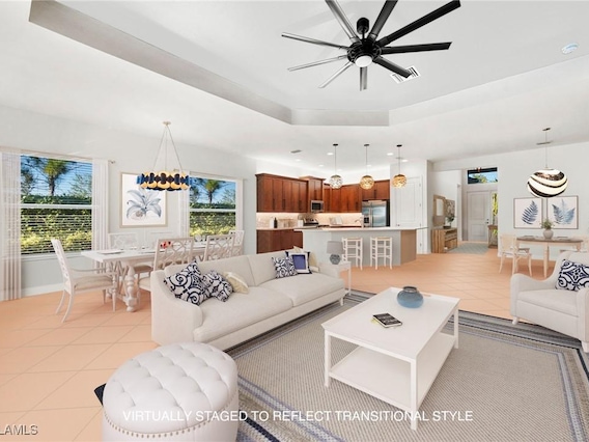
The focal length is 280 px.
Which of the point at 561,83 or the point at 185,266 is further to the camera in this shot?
the point at 561,83

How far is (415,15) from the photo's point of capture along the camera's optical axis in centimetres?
266

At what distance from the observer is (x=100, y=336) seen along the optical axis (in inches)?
116

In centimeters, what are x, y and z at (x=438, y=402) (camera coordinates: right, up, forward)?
(95, -119, 184)

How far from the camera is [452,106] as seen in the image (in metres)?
4.45

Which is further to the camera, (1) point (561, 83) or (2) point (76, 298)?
(2) point (76, 298)

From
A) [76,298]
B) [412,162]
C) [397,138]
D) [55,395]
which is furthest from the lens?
[412,162]

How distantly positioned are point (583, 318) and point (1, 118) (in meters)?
7.62

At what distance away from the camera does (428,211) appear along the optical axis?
859cm

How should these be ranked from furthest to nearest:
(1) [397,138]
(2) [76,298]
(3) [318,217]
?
(3) [318,217] > (1) [397,138] > (2) [76,298]

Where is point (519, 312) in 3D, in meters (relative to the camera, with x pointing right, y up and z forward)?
(2.43, -0.99, 3.02)

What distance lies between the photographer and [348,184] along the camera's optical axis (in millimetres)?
10415

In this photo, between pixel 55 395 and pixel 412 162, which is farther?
pixel 412 162

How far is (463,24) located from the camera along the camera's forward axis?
2801 millimetres

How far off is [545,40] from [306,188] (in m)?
6.90

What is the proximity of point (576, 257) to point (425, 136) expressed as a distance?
3548 millimetres

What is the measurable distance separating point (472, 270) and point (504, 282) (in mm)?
1169

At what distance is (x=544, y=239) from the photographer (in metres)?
5.78

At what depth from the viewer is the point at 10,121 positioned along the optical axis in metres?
4.37

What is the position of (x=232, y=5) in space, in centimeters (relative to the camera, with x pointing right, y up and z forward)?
(-56, 196, 256)

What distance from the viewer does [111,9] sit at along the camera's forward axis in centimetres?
263

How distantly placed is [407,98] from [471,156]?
4513 mm

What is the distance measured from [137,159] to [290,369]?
17.3 feet
